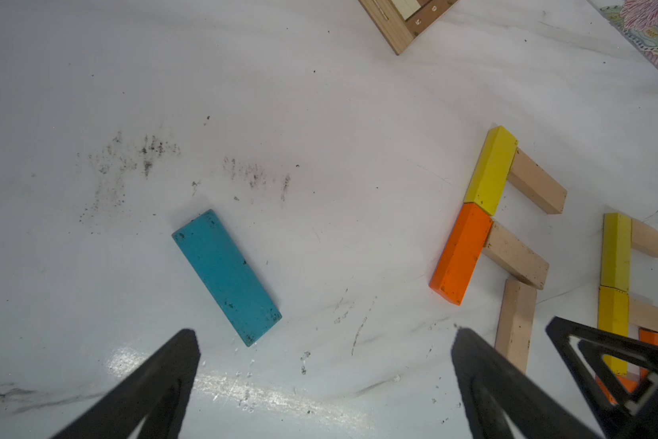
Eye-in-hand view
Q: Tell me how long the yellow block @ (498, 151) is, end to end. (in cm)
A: About 8.7cm
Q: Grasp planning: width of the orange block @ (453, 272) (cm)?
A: About 3.3cm
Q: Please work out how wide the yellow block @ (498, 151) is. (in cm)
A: About 3.4cm
